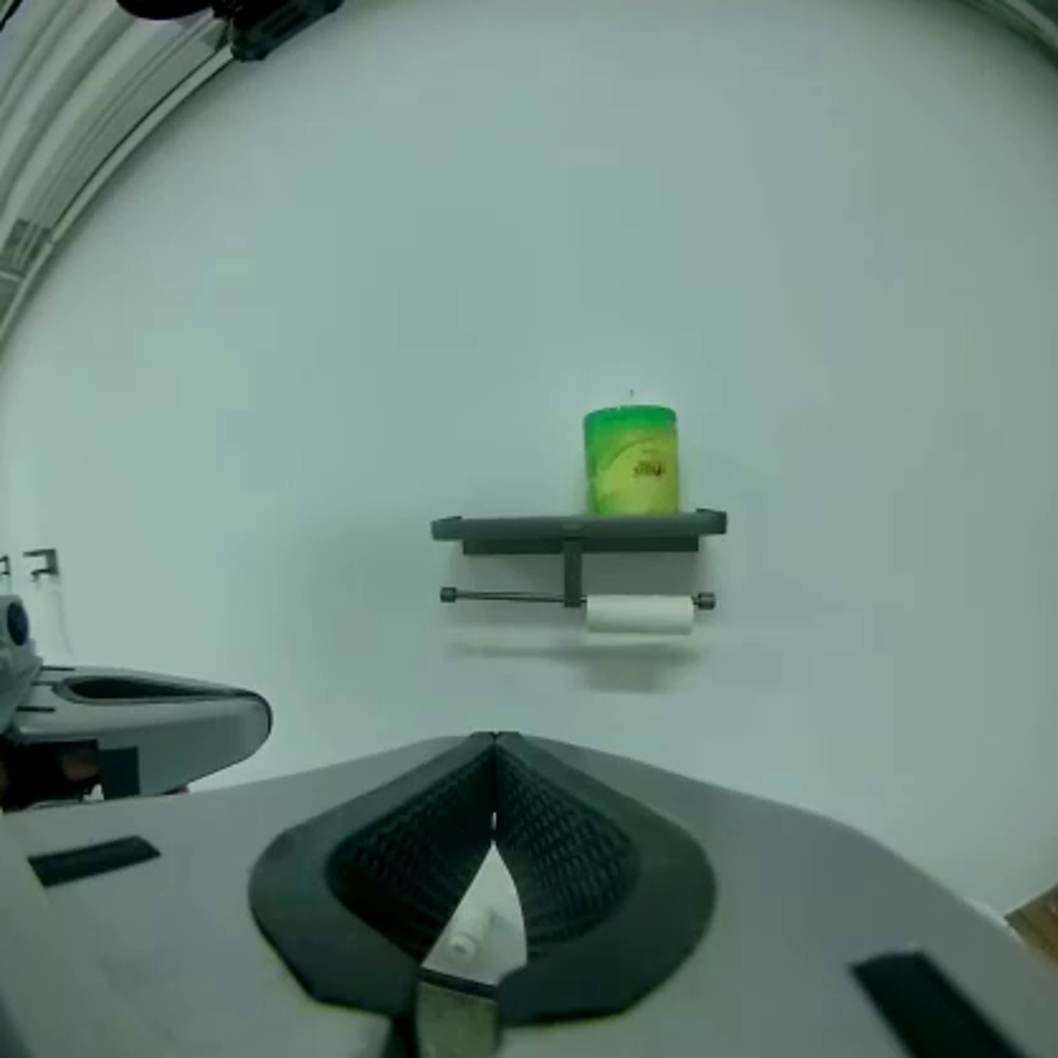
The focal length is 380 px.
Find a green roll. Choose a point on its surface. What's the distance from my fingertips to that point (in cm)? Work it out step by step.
Where the fingertips would meet: at (473, 710), depth ≈ 10.7 cm
Green roll: at (631, 459), depth ≈ 33.7 cm
Ahead = object depth - fingertip depth = 33.7 - 10.7 = 23.0 cm
Right of the fingertips ≈ 13.1 cm
Down from the fingertips ≈ -11.9 cm
Distance = sqrt(ahead^2 + right^2 + down^2) = sqrt(23.0^2 + 13.1^2 + (-11.9)^2) = 29.0 cm
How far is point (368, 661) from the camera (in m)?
0.537
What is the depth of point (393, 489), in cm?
50.5
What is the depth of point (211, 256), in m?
0.596
